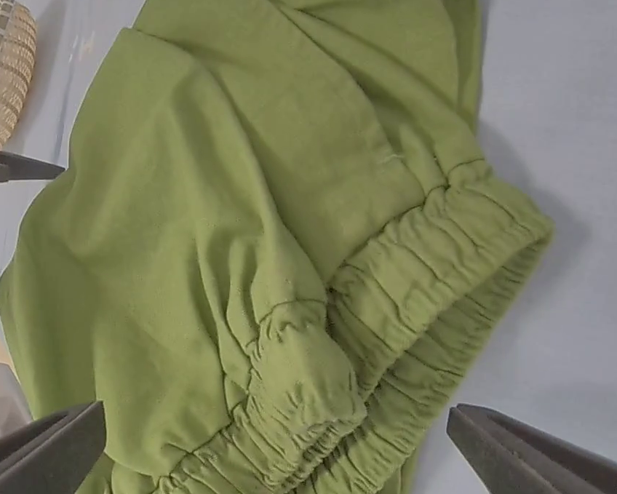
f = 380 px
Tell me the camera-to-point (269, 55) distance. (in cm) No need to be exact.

15 cm

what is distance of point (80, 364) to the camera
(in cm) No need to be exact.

16 cm

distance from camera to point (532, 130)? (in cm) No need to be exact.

12 cm

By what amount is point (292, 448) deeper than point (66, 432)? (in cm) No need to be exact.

4 cm

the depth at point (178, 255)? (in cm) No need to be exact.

16 cm

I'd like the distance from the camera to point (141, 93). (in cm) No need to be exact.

18 cm

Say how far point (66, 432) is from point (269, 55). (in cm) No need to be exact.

15 cm

